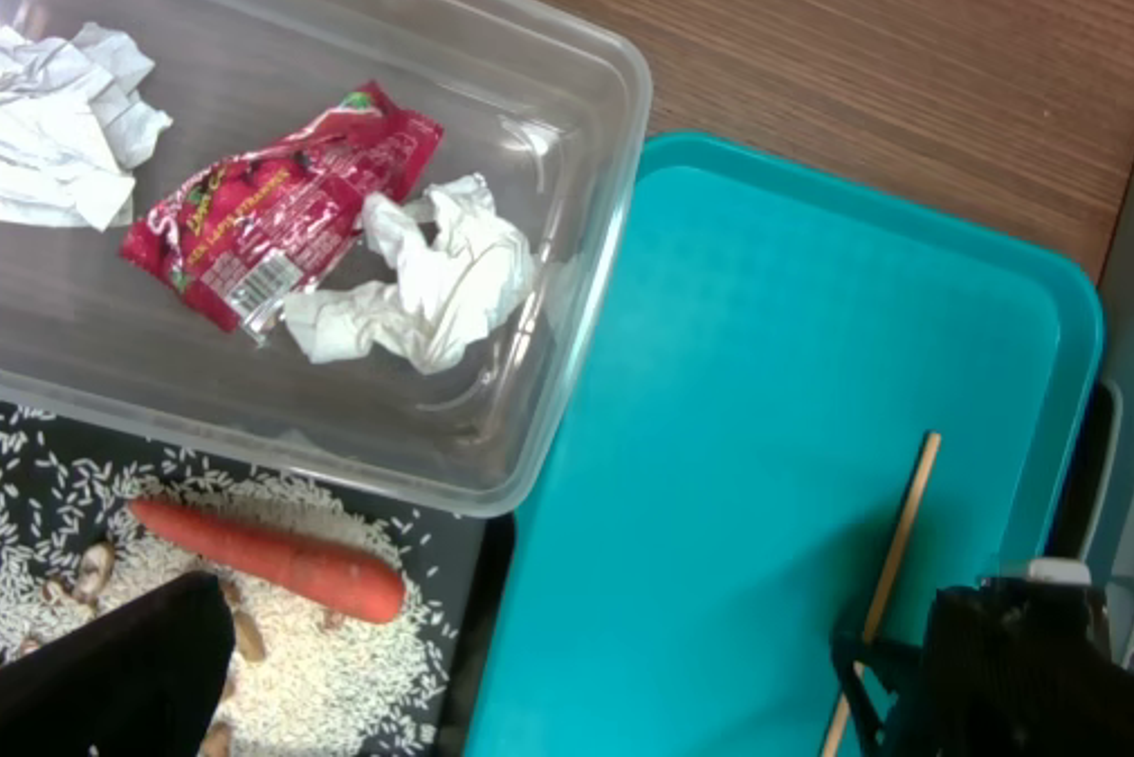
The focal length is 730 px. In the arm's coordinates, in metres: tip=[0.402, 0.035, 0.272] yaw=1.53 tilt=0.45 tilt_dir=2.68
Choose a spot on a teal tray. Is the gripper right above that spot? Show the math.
Teal tray: pixel (829, 322)
Spot straight below the gripper: (471, 393)
Error right in the image ≈ 0.193 m
Error up in the image ≈ 0.037 m
Image right, in the arm's axes = (cos(yaw), sin(yaw)) = (cos(1.53), sin(1.53)) = (0.041, 0.999)
Image up, in the arm's axes = (-sin(yaw), cos(yaw)) = (-0.999, 0.041)
Move = error right · image right + error up · image up = 0.193 · (0.041, 0.999) + 0.037 · (-0.999, 0.041) = (-0.029, 0.194) m
New position = tip + move = (0.402, 0.035) + (-0.029, 0.194) = (0.373, 0.229) m
Distance to move = √((-0.029)² + 0.194²) = 0.196 m
Lined up (within 0.02 m)? 0.196 ≥ 0.02, so no
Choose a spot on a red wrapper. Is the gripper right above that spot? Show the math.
Red wrapper: pixel (250, 232)
Spot straight below the gripper: (471, 393)
Error right in the image ≈ -0.099 m
Error up in the image ≈ 0.074 m
Image right, in the arm's axes = (cos(yaw), sin(yaw)) = (cos(1.53), sin(1.53)) = (0.041, 0.999)
Image up, in the arm's axes = (-sin(yaw), cos(yaw)) = (-0.999, 0.041)
Move = error right · image right + error up · image up = -0.099 · (0.041, 0.999) + 0.074 · (-0.999, 0.041) = (-0.078, -0.096) m
New position = tip + move = (0.402, 0.035) + (-0.078, -0.096) = (0.324, -0.061) m
Distance to move = √((-0.078)² + (-0.096)²) = 0.124 m
Lined up (within 0.02 m)? 0.124 ≥ 0.02, so no
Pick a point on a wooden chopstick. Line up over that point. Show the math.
Wooden chopstick: pixel (933, 439)
Spot straight below the gripper: (471, 393)
Error right in the image ≈ 0.258 m
Error up in the image ≈ -0.028 m
Image right, in the arm's axes = (cos(yaw), sin(yaw)) = (cos(1.53), sin(1.53)) = (0.041, 0.999)
Image up, in the arm's axes = (-sin(yaw), cos(yaw)) = (-0.999, 0.041)
Move = error right · image right + error up · image up = 0.258 · (0.041, 0.999) + (-0.028) · (-0.999, 0.041) = (0.039, 0.257) m
New position = tip + move = (0.402, 0.035) + (0.039, 0.257) = (0.441, 0.292) m
Distance to move = √(0.039² + 0.257²) = 0.260 m
Already lined up (within 0.02 m)? 0.260 ≥ 0.02, so no
